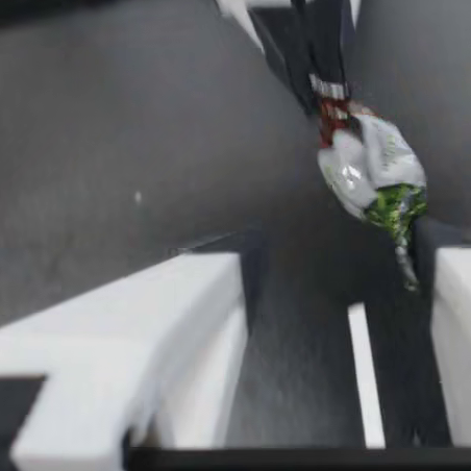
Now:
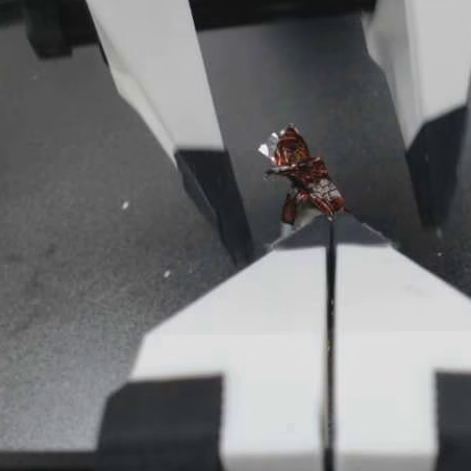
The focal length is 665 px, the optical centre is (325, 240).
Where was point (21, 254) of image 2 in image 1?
[41, 242]
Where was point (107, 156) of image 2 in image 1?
[121, 152]
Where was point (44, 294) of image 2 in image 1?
[63, 278]
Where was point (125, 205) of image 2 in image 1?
[138, 196]
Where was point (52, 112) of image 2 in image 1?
[68, 110]
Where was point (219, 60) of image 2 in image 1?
[225, 63]
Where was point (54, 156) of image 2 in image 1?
[71, 152]
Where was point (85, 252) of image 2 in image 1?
[102, 240]
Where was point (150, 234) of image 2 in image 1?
[162, 224]
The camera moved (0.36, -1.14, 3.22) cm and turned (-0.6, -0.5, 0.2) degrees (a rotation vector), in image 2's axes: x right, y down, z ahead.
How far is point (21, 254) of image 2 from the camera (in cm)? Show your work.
Match in image 1: (41, 242)
Lens distortion: small
Without the rotation = (41, 242) rotated by (0.6, 0.5, -0.2) degrees = (48, 236)
Disparity in x = 48 − 21 = 27 px
Pixels from centre = 48 − 325 = -277 px
Depth = (focal length × move right − pixels from centre × move ahead) / disparity = (665 × 0.36 − (-277) × 3.22) / 27 = (239.4 − (-891.94)) / 27 = 1131.34 / 27 = 41.9 cm
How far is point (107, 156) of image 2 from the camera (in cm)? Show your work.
Match in image 1: (121, 152)
Lens distortion: small
Without the rotation = (121, 152) rotated by (0.6, 0.5, -0.2) degrees = (127, 146)
Disparity in x = 127 − 107 = 20 px
Pixels from centre = 127 − 325 = -198 px
Depth = (focal length × move right − pixels from centre × move ahead) / disparity = (665 × 0.36 − (-198) × 3.22) / 20 = (239.4 − (-637.56)) / 20 = 876.96 / 20 = 43.8 cm
